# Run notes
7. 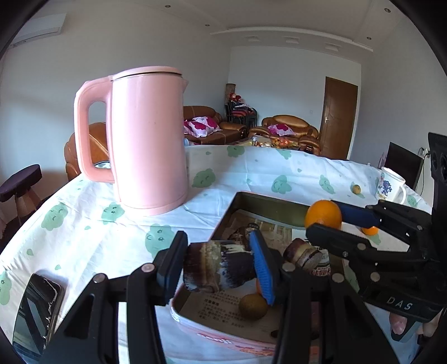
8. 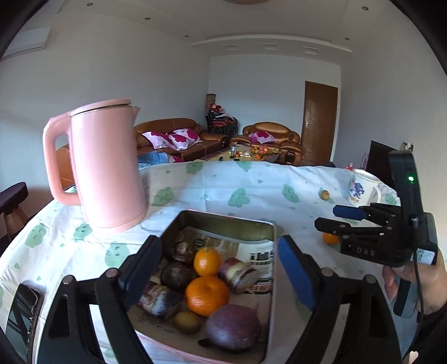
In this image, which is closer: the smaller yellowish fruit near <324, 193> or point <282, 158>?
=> In the depth comparison of the smaller yellowish fruit near <324, 193> and point <282, 158>, the closer one is the smaller yellowish fruit near <324, 193>.
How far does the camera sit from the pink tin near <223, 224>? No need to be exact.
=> The scene depth at the pink tin near <223, 224> is 0.3 m.
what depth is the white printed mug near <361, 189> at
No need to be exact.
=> In camera coordinates, the white printed mug near <361, 189> has a depth of 0.4 m.
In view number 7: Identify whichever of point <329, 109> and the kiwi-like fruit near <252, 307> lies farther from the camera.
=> Of point <329, 109> and the kiwi-like fruit near <252, 307>, the more distant from the viewpoint is point <329, 109>.
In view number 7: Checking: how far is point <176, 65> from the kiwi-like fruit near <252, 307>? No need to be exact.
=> The estimated distance from the kiwi-like fruit near <252, 307> to point <176, 65> is 3.5 m.
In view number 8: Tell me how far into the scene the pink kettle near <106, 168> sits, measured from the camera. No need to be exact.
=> From where the picture was taken, the pink kettle near <106, 168> is about 0.2 m away.
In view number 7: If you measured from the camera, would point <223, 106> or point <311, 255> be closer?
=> Of point <223, 106> and point <311, 255>, nearest the camera position is point <311, 255>.
